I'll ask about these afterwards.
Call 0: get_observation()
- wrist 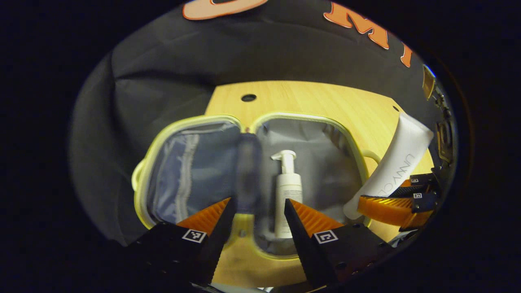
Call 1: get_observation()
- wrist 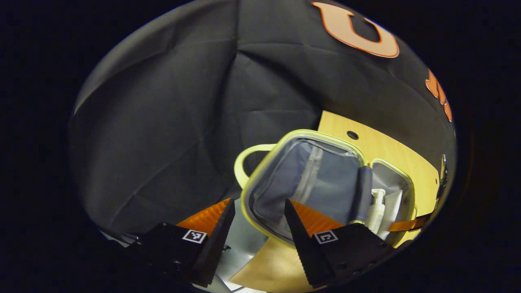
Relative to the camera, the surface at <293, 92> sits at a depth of 531 mm.
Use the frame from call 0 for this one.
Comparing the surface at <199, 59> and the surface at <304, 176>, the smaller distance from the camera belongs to the surface at <304, 176>.
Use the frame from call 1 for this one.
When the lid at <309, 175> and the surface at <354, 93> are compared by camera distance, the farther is the surface at <354, 93>.
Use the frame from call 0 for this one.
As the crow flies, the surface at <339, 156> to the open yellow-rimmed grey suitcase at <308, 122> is 117 mm.
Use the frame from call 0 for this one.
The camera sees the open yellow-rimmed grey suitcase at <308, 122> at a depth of 290 mm.
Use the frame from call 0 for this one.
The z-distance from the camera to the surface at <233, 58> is 363 mm.
